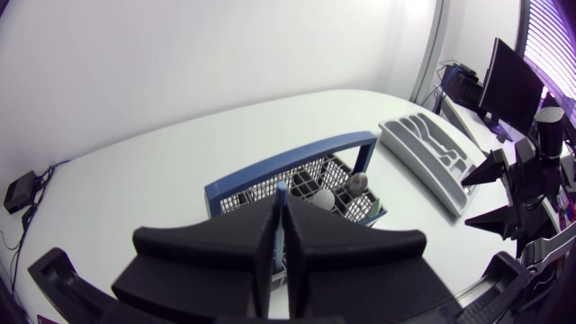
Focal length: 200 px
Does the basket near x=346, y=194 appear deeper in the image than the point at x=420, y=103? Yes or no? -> No
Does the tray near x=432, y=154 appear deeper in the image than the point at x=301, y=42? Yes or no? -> No
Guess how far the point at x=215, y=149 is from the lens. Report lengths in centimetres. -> About 50.4 cm
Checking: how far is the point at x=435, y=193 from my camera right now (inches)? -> About 16.0 in
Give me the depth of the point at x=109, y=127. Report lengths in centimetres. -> About 47.4 cm
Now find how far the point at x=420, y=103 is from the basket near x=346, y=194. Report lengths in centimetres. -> About 85.2 cm
